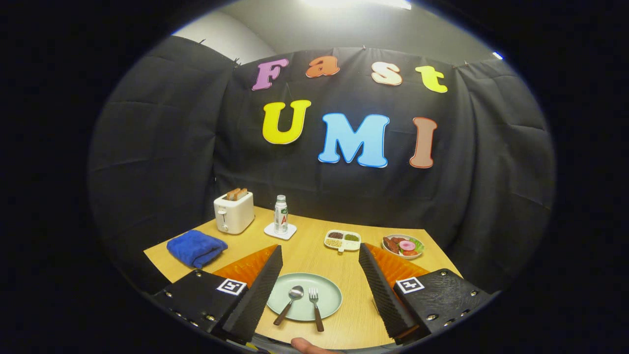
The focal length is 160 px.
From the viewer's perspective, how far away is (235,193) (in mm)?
689

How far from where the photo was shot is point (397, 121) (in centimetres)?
74.2

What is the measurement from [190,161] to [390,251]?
4.712 feet

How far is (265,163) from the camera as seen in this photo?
979 millimetres

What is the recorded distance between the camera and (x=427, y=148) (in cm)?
72.2

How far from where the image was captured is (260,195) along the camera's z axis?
3.359ft

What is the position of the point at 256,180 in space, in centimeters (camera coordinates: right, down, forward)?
(-41.6, -2.5, 101.6)

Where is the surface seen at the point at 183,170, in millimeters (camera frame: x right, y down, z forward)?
(-1018, -109, 887)

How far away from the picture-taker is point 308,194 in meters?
0.935

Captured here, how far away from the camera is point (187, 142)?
882 mm

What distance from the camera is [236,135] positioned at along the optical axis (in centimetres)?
101.2

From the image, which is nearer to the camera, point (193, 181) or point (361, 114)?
point (361, 114)

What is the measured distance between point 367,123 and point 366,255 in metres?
0.827

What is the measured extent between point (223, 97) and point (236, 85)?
180 millimetres

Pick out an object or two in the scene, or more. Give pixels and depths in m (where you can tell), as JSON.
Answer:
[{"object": "table", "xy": [314, 248], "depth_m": 0.618}, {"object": "fork", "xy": [314, 300], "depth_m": 0.328}, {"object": "spoon", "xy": [290, 304]}]

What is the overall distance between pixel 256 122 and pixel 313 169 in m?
0.542

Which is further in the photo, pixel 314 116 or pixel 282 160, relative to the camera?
pixel 282 160

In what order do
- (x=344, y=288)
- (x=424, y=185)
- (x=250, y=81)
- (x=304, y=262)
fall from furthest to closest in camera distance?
(x=250, y=81) → (x=424, y=185) → (x=304, y=262) → (x=344, y=288)
